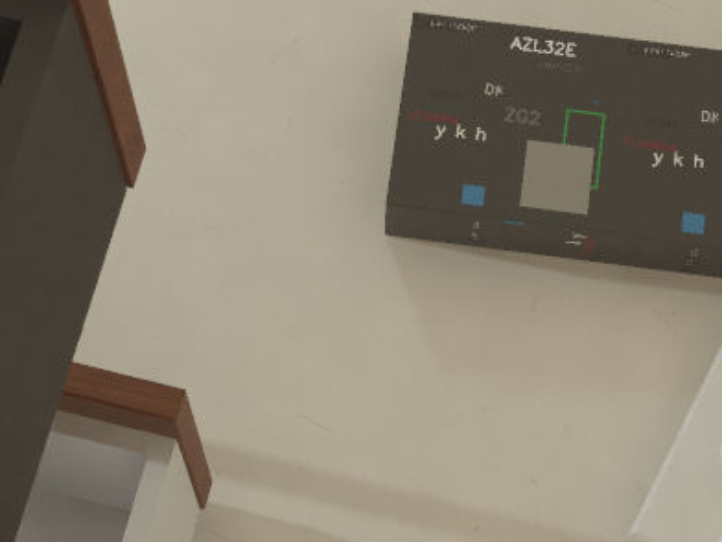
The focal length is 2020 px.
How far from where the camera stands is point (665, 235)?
836 millimetres

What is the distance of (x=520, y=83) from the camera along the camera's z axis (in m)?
0.859

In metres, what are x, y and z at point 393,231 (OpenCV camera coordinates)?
(0.014, -0.017, 0.869)

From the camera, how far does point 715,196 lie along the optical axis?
0.842 metres

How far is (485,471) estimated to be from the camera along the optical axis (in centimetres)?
84.0

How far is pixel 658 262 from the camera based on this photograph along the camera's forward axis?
860 mm

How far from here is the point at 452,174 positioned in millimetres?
845

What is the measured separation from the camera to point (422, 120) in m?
0.854

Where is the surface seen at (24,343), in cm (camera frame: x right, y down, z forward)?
(-7.7, 1.7, 46.5)

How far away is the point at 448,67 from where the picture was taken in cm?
86.2

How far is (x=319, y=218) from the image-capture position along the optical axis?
2.880 feet
